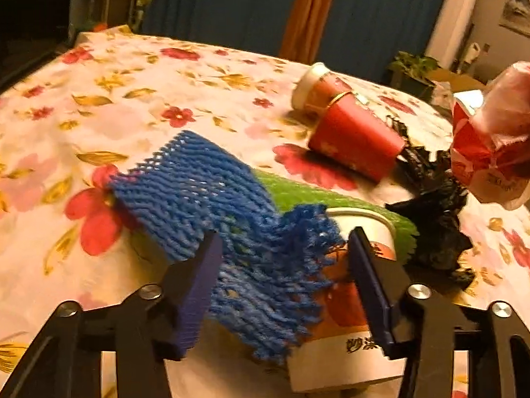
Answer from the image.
The span of the red cup at pixel 351,135 from edge to edge is 0.081 metres.
In the comparison between the potted plant at pixel 408,70 and the red cup at pixel 351,135, the closer to the camera is the red cup.
